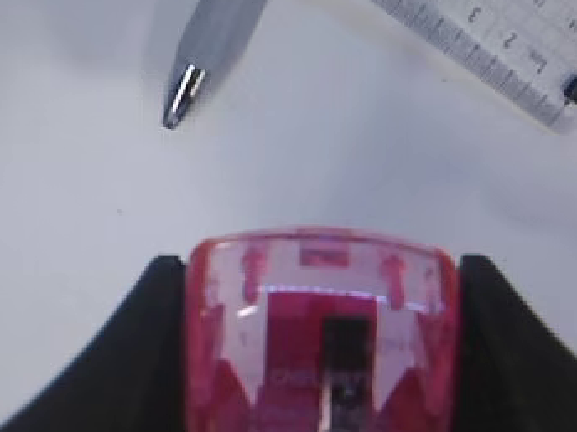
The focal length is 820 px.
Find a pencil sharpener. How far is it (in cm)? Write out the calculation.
Location: (321, 332)
Endpoints: (185, 381), (453, 381)
Size in pixels = 453 - 185 = 268 px
Physical size ≈ 3.3 cm
Depth = focal length * physical size / size in pixels = 820 * 3.3 / 268 = 10.1 cm
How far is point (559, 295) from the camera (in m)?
0.196
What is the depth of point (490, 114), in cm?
18.5
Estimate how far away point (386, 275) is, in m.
0.102
